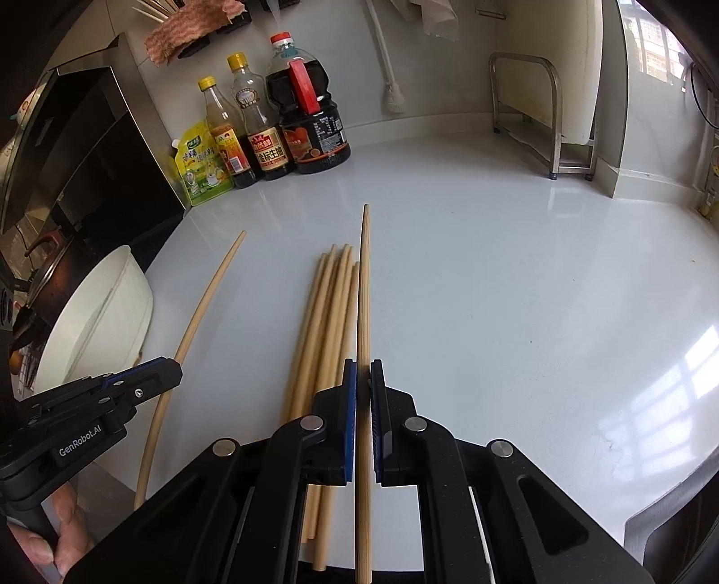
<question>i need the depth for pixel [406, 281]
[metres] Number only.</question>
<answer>0.224</answer>
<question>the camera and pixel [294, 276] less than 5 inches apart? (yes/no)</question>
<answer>No</answer>
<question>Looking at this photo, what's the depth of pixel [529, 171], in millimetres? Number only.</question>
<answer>295</answer>
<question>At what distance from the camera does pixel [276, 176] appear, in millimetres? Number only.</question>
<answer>452</answer>
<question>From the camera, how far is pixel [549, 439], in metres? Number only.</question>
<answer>0.121</answer>
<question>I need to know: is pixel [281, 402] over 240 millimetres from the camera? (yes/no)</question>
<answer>No</answer>
